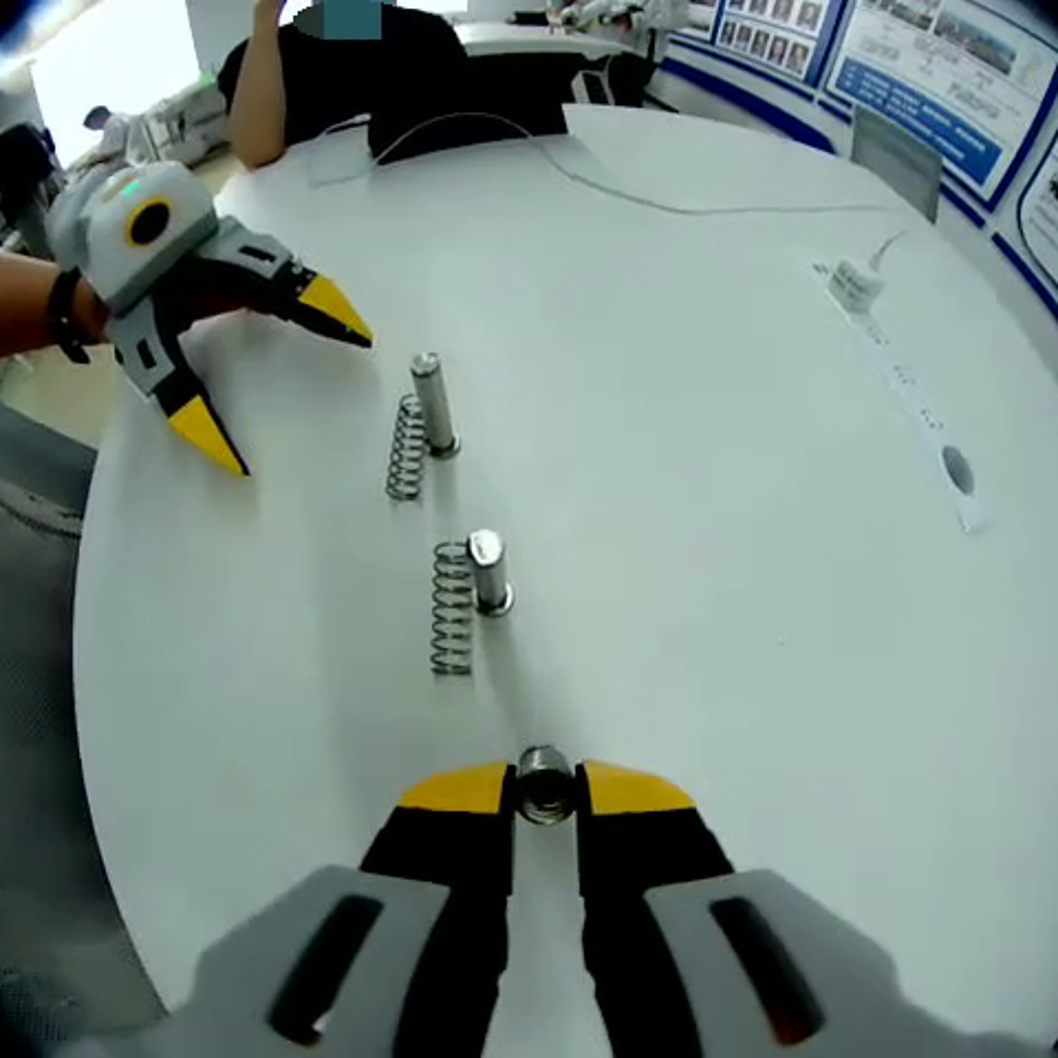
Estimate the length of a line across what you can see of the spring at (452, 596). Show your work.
Physical size ~ 5.4 cm
Opposite edges: (450, 673), (454, 543)
Apparent size = sqrt((454 - 450)**2 + (673 - 543)**2) = 130 px
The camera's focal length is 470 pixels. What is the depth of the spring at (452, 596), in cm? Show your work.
Distance from the camera = focal length * physical size / apparent size = 470 * 5.4 / 130 = 19.5 cm
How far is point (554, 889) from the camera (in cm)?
14.5
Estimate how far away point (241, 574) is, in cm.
18.2
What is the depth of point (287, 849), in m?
0.140
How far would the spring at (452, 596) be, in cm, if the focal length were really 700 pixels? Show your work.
Distance from the camera = focal length * physical size / apparent size = 700 * 5.4 / 130 = 29.1 cm
